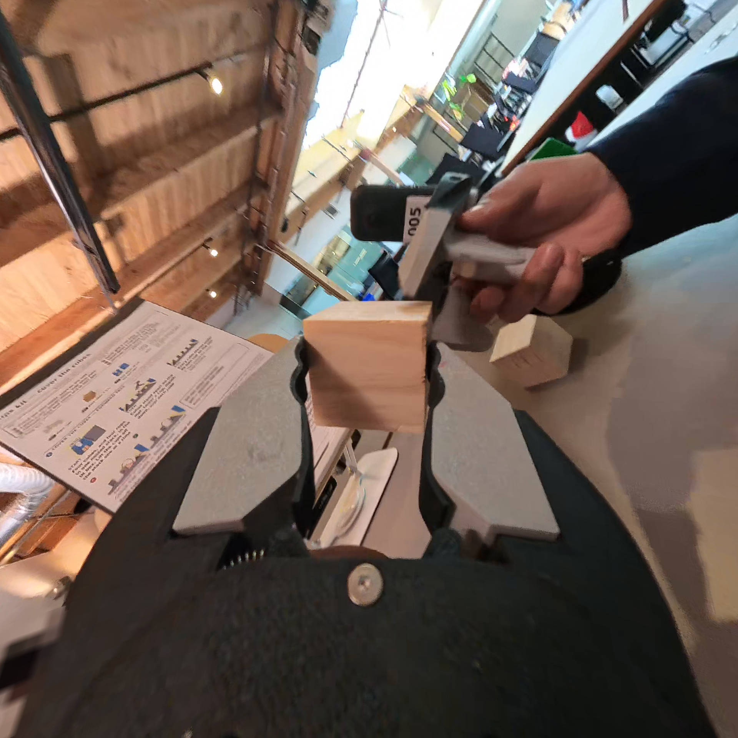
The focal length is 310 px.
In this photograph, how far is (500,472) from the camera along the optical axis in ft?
0.240

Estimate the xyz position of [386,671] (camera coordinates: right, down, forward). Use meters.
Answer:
(0.002, 0.040, 0.041)

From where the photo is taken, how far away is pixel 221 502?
2.60 inches

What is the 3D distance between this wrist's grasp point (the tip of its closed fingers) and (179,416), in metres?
0.398

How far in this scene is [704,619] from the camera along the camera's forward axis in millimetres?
136

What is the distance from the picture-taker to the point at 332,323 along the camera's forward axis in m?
0.122

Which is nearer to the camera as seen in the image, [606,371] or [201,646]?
[201,646]

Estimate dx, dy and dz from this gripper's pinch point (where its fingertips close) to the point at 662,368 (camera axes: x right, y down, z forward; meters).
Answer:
(0.209, 0.014, 0.067)

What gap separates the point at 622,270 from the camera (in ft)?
1.034

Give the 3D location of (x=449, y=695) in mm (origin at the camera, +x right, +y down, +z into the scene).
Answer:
(10, 42, 40)

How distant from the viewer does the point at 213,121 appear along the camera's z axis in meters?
3.661

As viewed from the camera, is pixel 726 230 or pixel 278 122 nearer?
pixel 726 230

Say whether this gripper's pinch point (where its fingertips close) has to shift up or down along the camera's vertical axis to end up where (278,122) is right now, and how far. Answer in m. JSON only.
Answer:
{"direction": "up", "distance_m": 3.536}

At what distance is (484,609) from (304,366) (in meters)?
0.097

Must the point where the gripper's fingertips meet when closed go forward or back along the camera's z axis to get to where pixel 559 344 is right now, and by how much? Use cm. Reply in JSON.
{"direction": "forward", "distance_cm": 15.2}

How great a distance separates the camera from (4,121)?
6.692 feet

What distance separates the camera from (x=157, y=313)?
55.2cm

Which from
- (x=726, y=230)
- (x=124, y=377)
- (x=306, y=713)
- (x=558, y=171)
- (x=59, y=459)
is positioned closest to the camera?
(x=306, y=713)

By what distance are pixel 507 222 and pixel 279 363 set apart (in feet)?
0.580

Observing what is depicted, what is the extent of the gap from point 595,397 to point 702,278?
116mm

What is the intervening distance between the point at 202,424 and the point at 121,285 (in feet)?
15.758

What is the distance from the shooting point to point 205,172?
4.058m

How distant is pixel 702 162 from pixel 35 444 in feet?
2.322

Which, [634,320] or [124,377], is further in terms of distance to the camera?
[124,377]

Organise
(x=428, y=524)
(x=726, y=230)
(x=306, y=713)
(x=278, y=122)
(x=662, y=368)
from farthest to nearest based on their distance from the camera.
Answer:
(x=278, y=122) → (x=726, y=230) → (x=662, y=368) → (x=428, y=524) → (x=306, y=713)

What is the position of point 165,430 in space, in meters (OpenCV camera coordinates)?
(-0.279, 0.084, 0.424)

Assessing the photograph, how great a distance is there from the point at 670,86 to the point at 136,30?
10.490 ft
